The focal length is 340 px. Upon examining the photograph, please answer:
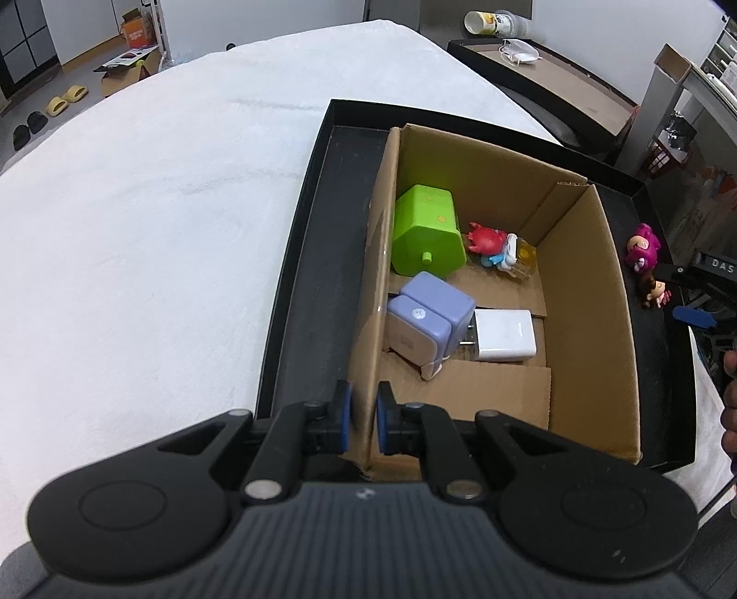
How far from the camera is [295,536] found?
0.046 m

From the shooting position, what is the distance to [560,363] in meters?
0.210

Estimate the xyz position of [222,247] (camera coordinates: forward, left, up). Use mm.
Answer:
(257, 114, 48)

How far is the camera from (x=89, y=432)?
18.3 centimetres

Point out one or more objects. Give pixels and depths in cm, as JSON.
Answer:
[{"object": "red crab toy", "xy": [484, 240], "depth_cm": 23.9}, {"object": "black tray", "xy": [313, 295], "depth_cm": 24.3}, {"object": "white charger", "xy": [505, 334], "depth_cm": 21.7}, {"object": "green block", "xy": [426, 233], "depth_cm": 20.8}, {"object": "cardboard box", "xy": [594, 323], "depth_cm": 18.3}, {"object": "yellow cube", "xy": [525, 258], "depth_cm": 23.6}]

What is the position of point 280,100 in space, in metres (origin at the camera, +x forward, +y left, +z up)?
(0.349, 0.100, 0.247)

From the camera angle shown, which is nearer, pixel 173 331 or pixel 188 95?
pixel 173 331

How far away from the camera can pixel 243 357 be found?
0.729 feet

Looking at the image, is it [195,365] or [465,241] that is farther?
[465,241]

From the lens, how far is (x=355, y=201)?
28.1 centimetres

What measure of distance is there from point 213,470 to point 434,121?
345 millimetres

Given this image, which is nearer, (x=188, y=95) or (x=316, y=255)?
(x=316, y=255)

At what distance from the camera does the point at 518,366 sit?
0.717 feet

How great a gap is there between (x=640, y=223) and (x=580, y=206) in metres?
0.229

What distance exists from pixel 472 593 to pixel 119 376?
261mm

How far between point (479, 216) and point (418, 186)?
0.182 feet

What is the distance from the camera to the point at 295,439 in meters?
0.080

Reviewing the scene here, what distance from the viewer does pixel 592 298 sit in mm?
187
